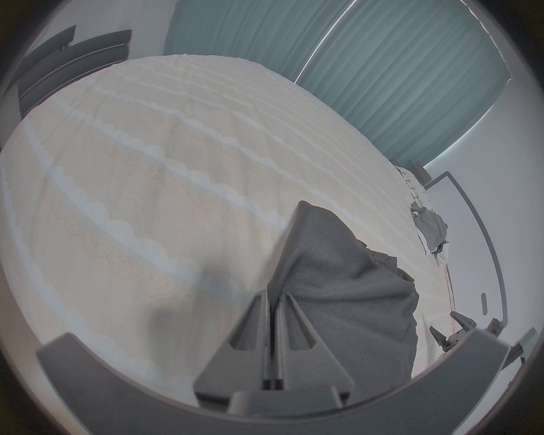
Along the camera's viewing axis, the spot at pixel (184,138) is 14 centimeters out.
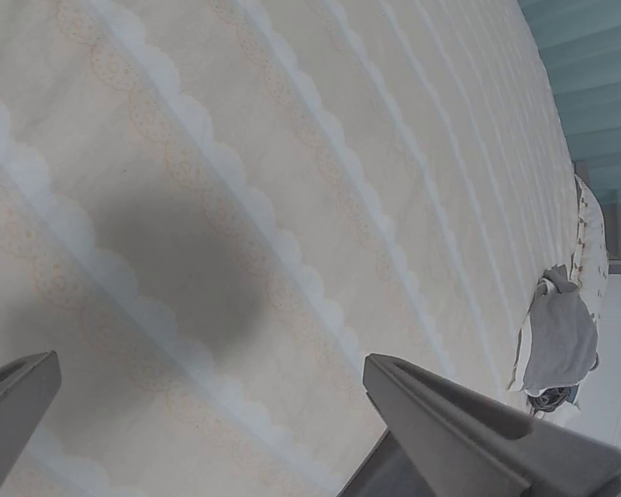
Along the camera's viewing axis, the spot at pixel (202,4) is 14 centimeters out.
